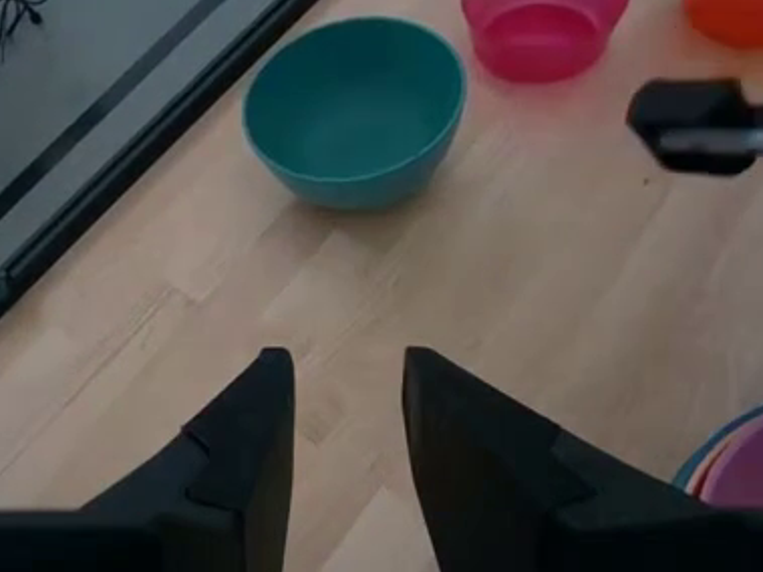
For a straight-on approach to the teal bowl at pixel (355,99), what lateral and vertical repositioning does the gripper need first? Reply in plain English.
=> That's 3.5 cm to the right and 0.6 cm up.
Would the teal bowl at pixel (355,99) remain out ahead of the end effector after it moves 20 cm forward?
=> yes
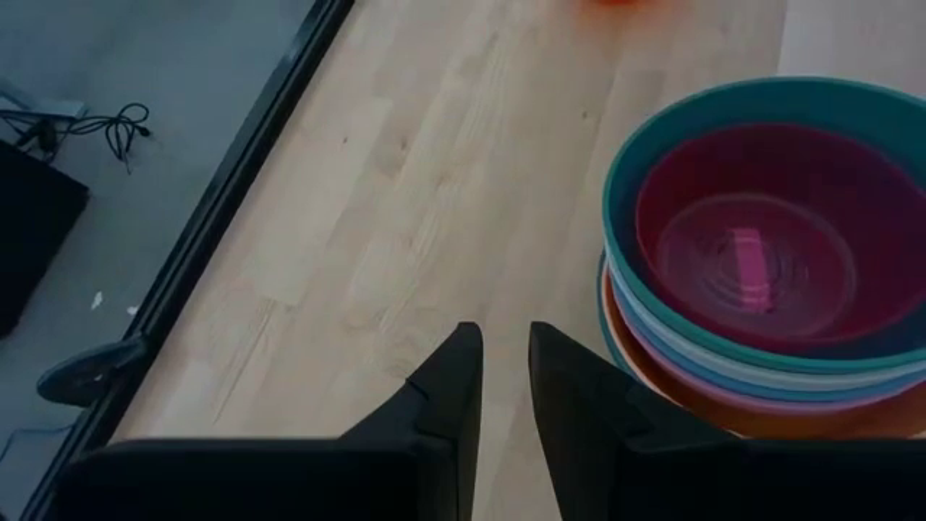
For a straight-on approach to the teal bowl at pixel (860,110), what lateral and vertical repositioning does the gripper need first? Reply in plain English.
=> That's 17.2 cm to the right and 4.9 cm up.
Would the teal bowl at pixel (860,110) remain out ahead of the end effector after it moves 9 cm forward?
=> yes
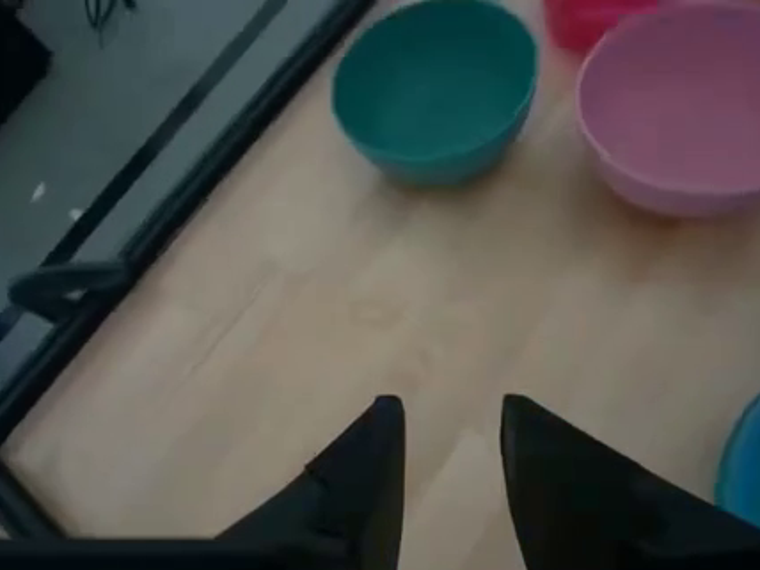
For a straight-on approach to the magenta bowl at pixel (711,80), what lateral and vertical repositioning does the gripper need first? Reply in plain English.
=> That's 20.2 cm to the right and 8.0 cm up.
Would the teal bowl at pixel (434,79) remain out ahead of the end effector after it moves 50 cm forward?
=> no
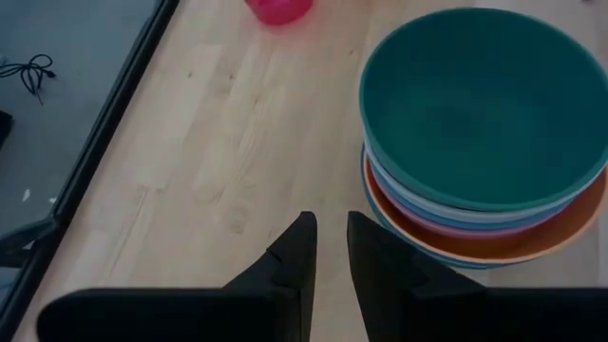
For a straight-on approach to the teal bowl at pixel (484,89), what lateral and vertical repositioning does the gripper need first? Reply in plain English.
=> That's 12.9 cm to the right and 3.6 cm up.
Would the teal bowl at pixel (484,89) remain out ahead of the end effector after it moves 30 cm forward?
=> no
